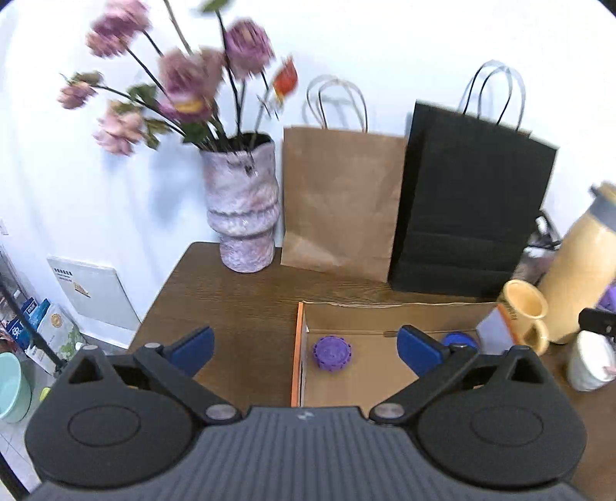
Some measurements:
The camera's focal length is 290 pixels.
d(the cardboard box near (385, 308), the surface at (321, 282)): 6.1 in
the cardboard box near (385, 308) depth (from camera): 15.9 in
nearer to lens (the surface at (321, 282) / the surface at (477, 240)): The surface at (477, 240)
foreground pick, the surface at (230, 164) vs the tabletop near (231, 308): The surface at (230, 164)
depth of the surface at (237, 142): 15.8 in
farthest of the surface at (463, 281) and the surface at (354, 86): The surface at (463, 281)
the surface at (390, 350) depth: 16.0 in
